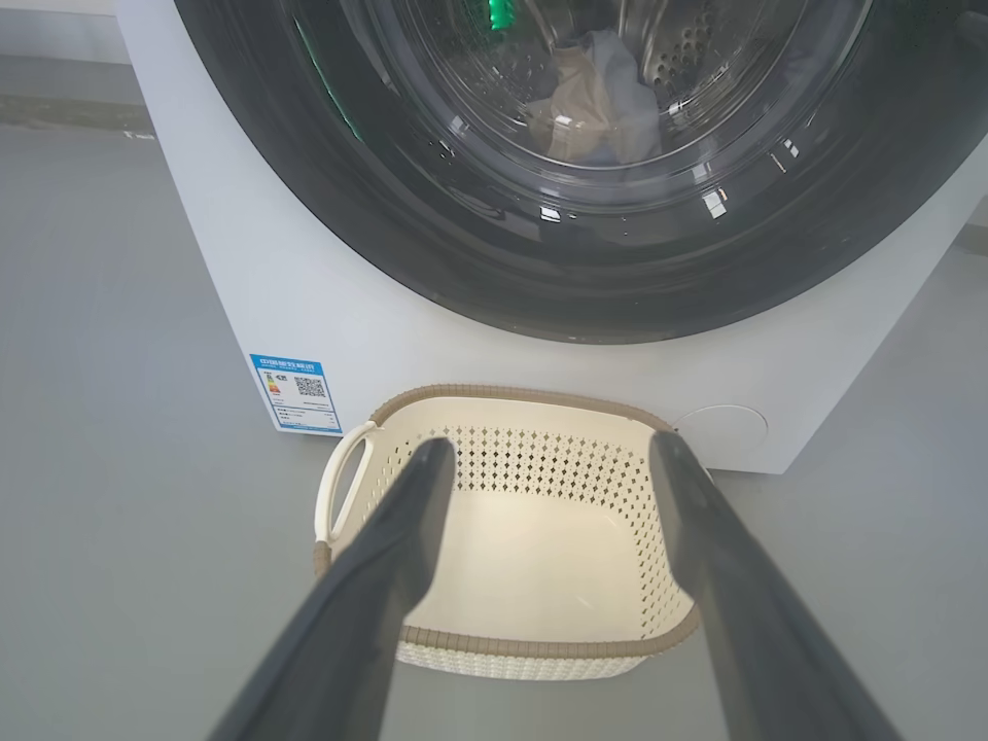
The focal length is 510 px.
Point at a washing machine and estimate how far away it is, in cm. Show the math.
Pixel: (609, 199)
Endpoints: (197, 236), (953, 236)
Size in pixels = 953 − 197 = 756 px
True size ≈ 55.1 cm
Depth = focal length × true size ÷ size in pixels = 510 × 55.1 ÷ 756 = 37.2 cm
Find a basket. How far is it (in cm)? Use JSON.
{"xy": [554, 603], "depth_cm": 44.8}
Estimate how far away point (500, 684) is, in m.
0.391
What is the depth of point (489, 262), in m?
0.345
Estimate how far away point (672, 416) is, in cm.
49.2
